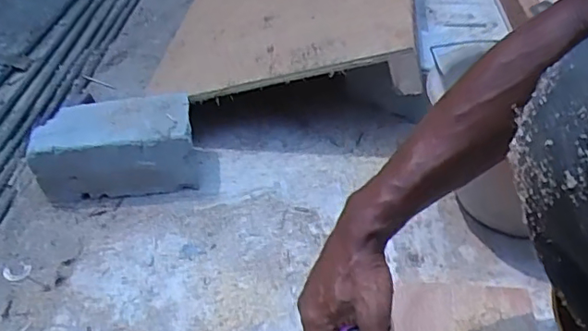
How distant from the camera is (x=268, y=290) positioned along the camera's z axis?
0.669 m

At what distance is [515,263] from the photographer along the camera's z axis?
2.216 feet

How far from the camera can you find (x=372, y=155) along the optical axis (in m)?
0.834

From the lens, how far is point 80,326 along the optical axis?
0.648m

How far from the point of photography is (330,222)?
742mm

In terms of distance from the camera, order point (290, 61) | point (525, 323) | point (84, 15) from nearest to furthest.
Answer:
point (525, 323) → point (290, 61) → point (84, 15)

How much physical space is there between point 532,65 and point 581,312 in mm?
170

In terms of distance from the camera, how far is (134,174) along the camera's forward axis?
0.776 metres

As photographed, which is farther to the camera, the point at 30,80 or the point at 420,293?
the point at 30,80

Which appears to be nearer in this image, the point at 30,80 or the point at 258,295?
the point at 258,295

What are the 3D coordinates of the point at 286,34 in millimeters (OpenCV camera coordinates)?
(-12, -207, 897)

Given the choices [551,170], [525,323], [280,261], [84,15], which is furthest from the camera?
[84,15]

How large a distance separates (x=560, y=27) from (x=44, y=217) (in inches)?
26.53

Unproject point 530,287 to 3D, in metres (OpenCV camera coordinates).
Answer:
(0.271, 0.139, 0.649)

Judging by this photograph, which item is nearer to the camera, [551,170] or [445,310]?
[551,170]

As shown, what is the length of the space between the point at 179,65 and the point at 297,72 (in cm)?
28.8

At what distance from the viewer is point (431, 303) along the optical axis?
0.623 metres

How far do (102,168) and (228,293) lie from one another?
0.253 meters

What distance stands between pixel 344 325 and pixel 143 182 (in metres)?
0.437

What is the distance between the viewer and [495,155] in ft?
1.395

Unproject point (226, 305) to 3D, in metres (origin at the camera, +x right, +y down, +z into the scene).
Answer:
(-0.079, 0.163, 0.658)

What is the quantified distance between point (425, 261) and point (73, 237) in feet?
1.498

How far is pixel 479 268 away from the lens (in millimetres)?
671
